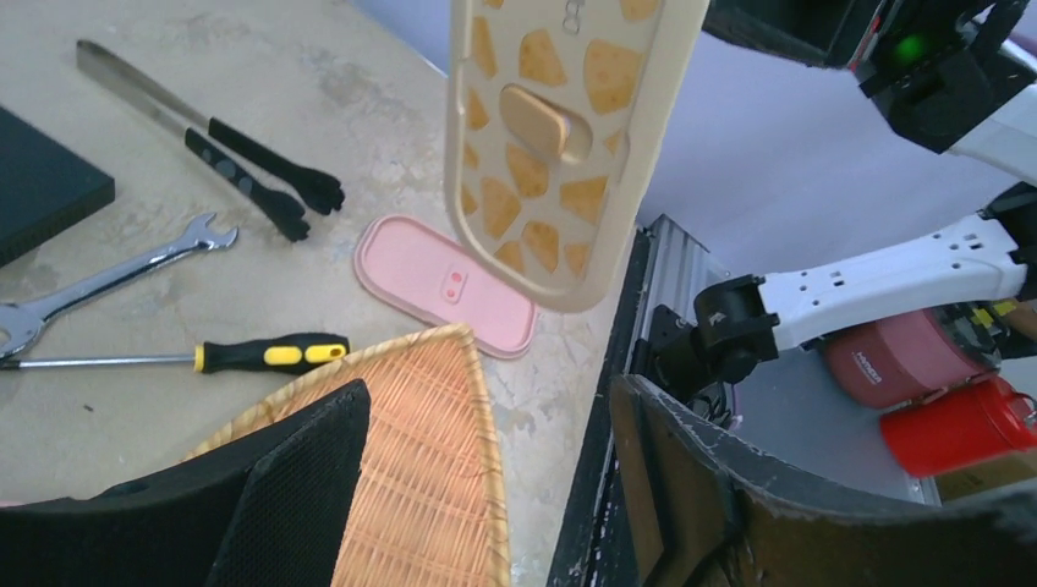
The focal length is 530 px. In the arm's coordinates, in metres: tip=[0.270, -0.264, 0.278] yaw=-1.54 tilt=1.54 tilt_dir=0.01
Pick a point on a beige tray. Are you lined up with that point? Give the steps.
Beige tray: pixel (426, 528)
Going straight down, the gripper lands at: (306, 572)
Error right in the image ≈ 0.071 m
Error up in the image ≈ 0.034 m
Image right, in the arm's axes = (cos(yaw), sin(yaw)) = (cos(-1.54), sin(-1.54)) = (0.031, -1.000)
Image up, in the arm's axes = (-sin(yaw), cos(yaw)) = (1.000, 0.031)
Move = error right × image right + error up × image up = 0.071 × (0.031, -1.000) + 0.034 × (1.000, 0.031) = (0.036, -0.070) m
Target = tip + move = (0.270, -0.264) + (0.036, -0.070) = (0.306, -0.334) m
Distance to move = √(0.036² + (-0.070)²) = 0.079 m
Lined up (within 0.02 m)? 0.079 ≥ 0.02, so no
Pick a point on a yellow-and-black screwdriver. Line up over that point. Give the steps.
Yellow-and-black screwdriver: pixel (292, 354)
Going straight down, the gripper lands at: (306, 572)
Error right in the image ≈ -0.048 m
Error up in the image ≈ 0.128 m
Image right, in the arm's axes = (cos(yaw), sin(yaw)) = (cos(-1.54), sin(-1.54)) = (0.031, -1.000)
Image up, in the arm's axes = (-sin(yaw), cos(yaw)) = (1.000, 0.031)
Move = error right × image right + error up × image up = -0.048 × (0.031, -1.000) + 0.128 × (1.000, 0.031) = (0.127, 0.052) m
Target = tip + move = (0.270, -0.264) + (0.127, 0.052) = (0.397, -0.212) m
Distance to move = √(0.127² + 0.052²) = 0.137 m
Already lined up (within 0.02 m)? 0.137 ≥ 0.02, so no
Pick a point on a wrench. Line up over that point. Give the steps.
Wrench: pixel (23, 317)
Going straight down, the gripper lands at: (306, 572)
Error right in the image ≈ -0.198 m
Error up in the image ≈ 0.114 m
Image right, in the arm's axes = (cos(yaw), sin(yaw)) = (cos(-1.54), sin(-1.54)) = (0.031, -1.000)
Image up, in the arm's axes = (-sin(yaw), cos(yaw)) = (1.000, 0.031)
Move = error right × image right + error up × image up = -0.198 × (0.031, -1.000) + 0.114 × (1.000, 0.031) = (0.108, 0.202) m
Target = tip + move = (0.270, -0.264) + (0.108, 0.202) = (0.378, -0.062) m
Distance to move = √(0.108² + 0.202²) = 0.229 m
Already lined up (within 0.02 m)? 0.229 ≥ 0.02, so no
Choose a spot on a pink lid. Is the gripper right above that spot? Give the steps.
Pink lid: pixel (420, 274)
Going straight down, the gripper lands at: (306, 572)
Error right in the image ≈ 0.036 m
Error up in the image ≈ 0.254 m
Image right, in the arm's axes = (cos(yaw), sin(yaw)) = (cos(-1.54), sin(-1.54)) = (0.031, -1.000)
Image up, in the arm's axes = (-sin(yaw), cos(yaw)) = (1.000, 0.031)
Move = error right × image right + error up × image up = 0.036 × (0.031, -1.000) + 0.254 × (1.000, 0.031) = (0.255, -0.028) m
Target = tip + move = (0.270, -0.264) + (0.255, -0.028) = (0.525, -0.292) m
Distance to move = √(0.255² + (-0.028)²) = 0.257 m
Lined up (within 0.02 m)? 0.257 ≥ 0.02, so no
